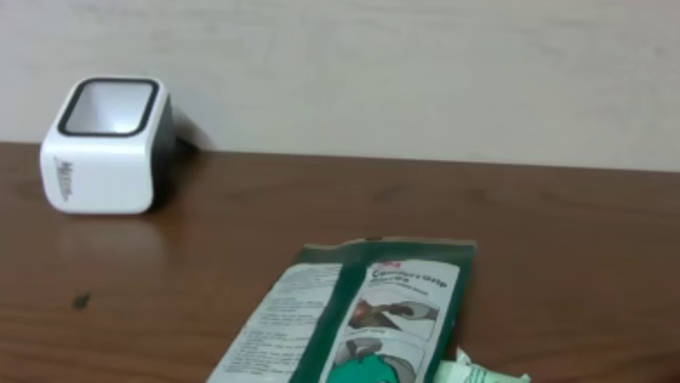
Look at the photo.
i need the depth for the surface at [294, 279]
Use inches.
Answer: 15.7 in
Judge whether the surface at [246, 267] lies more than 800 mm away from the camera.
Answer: nope
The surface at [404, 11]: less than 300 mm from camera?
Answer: nope
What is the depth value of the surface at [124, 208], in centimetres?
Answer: 50.1 cm
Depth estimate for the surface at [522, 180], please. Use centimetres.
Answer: 58.0 cm
